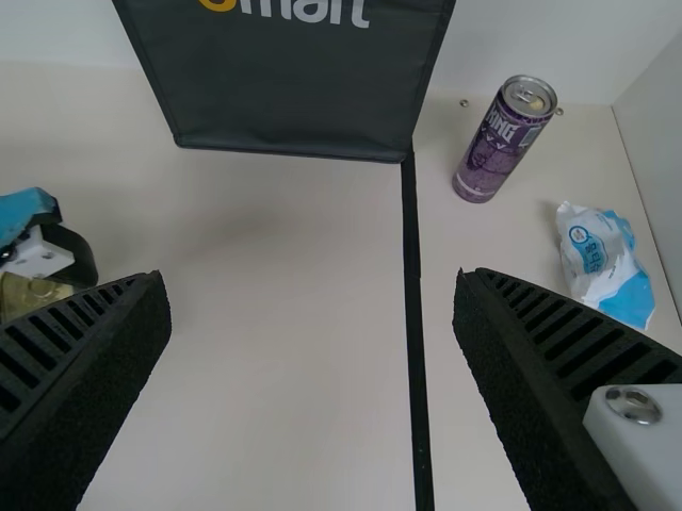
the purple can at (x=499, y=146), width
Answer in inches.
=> 2.2in
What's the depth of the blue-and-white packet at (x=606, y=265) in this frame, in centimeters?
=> 43.6cm
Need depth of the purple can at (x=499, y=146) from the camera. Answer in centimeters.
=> 42.7cm
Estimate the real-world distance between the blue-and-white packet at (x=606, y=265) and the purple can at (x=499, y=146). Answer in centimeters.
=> 17.0cm
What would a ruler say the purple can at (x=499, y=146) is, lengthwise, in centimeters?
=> 15.4cm
